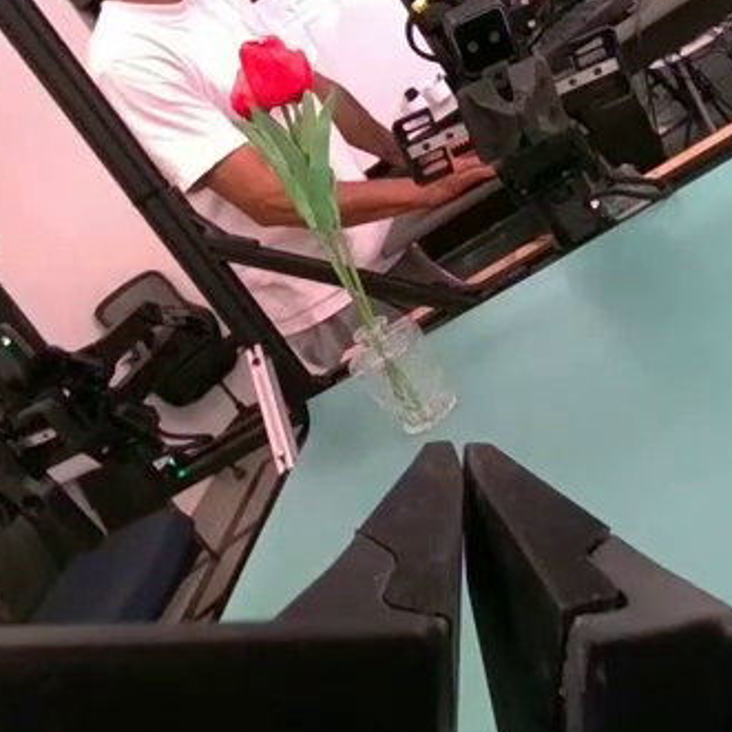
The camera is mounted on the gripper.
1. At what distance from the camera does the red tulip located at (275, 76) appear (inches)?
22.7 inches
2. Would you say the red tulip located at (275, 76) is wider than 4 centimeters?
Yes
